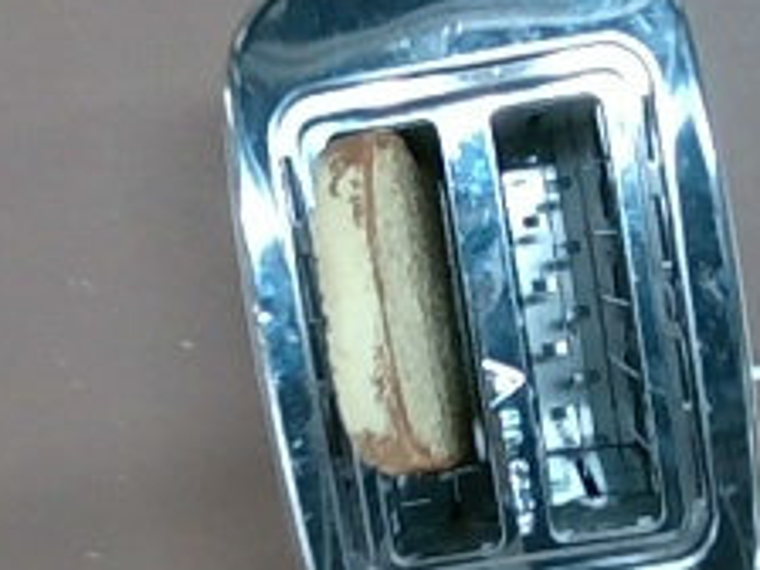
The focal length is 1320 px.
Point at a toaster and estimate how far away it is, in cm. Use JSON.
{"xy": [493, 310], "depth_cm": 41.8}
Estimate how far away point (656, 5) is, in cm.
40.2
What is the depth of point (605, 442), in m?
0.482
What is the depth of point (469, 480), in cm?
45.1
